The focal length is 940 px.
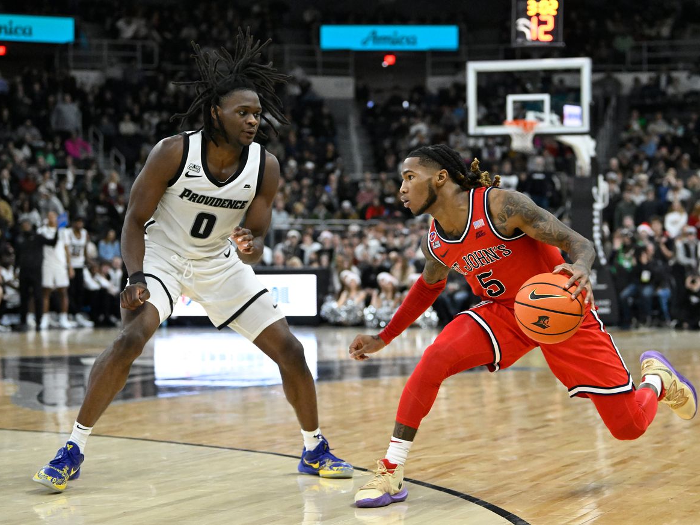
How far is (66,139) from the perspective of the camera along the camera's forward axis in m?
20.5

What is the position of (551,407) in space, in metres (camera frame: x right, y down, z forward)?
(1.58, 1.14, 7.37)

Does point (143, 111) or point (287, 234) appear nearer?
point (287, 234)

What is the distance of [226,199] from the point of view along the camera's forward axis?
16.7 ft

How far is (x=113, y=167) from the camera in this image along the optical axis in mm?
21111

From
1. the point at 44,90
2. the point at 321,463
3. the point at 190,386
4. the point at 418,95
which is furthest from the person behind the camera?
the point at 418,95

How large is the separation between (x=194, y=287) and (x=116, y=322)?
11.5 meters

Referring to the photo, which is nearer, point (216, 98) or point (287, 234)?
point (216, 98)

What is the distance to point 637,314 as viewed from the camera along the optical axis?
50.4 feet

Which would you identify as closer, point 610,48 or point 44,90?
point 44,90

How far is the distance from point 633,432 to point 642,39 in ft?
77.1

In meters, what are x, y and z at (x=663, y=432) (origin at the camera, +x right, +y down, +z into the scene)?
(2.10, 1.14, 6.30)

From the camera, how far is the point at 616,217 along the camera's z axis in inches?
670

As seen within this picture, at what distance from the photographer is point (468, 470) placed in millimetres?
5166

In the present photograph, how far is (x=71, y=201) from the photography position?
1727cm

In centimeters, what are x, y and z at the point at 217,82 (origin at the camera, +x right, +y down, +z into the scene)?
(-72, -98, 510)

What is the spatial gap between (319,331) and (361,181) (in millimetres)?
7366

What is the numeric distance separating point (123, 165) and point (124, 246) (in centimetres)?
1670

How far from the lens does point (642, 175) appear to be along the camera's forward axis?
18.0m

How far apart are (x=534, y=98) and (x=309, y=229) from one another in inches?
184

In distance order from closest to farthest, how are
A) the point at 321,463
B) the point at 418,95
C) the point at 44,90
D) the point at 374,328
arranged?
the point at 321,463, the point at 374,328, the point at 44,90, the point at 418,95

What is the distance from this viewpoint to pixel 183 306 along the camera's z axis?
1476 cm

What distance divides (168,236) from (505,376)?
501 centimetres
